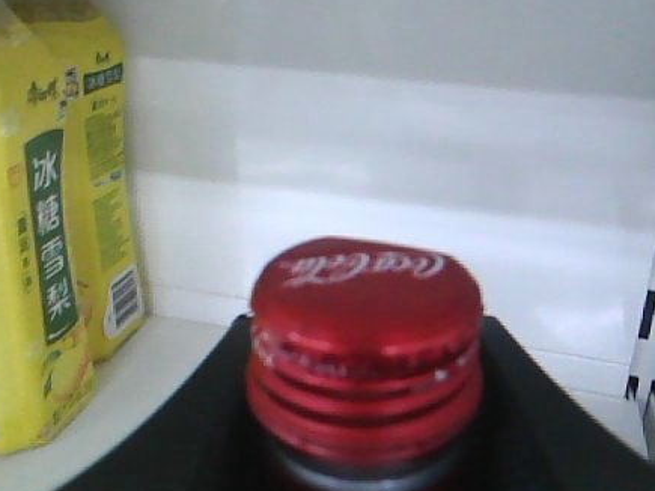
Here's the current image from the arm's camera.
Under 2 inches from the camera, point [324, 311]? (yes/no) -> no
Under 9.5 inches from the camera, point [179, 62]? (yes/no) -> no
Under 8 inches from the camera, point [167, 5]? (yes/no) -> no
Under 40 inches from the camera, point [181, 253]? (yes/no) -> yes
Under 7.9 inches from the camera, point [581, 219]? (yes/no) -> no
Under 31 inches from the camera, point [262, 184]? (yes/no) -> yes
